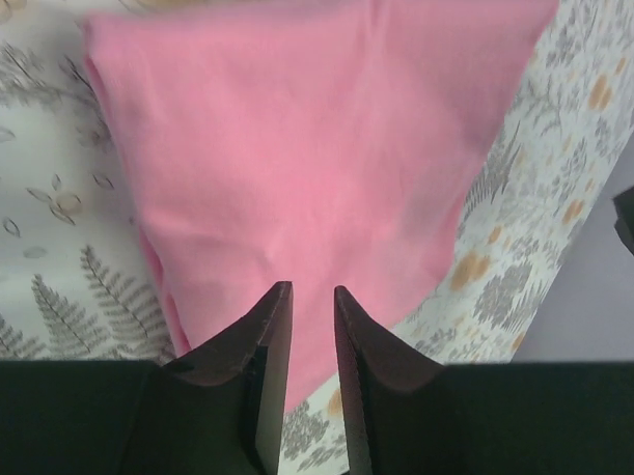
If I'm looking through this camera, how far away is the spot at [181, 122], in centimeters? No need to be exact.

15 cm

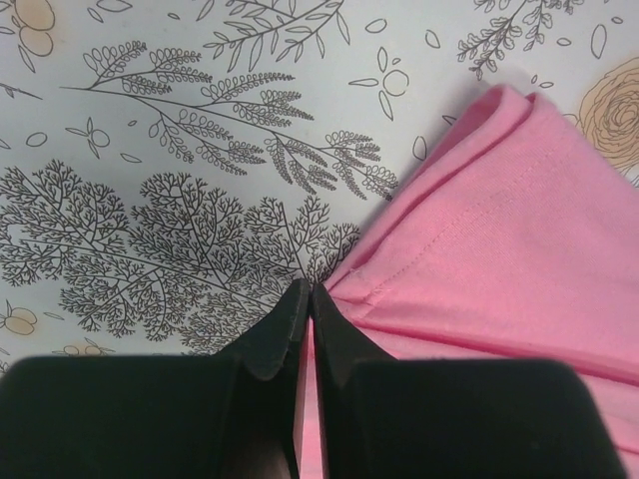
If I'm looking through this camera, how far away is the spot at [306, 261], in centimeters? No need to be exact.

15 cm

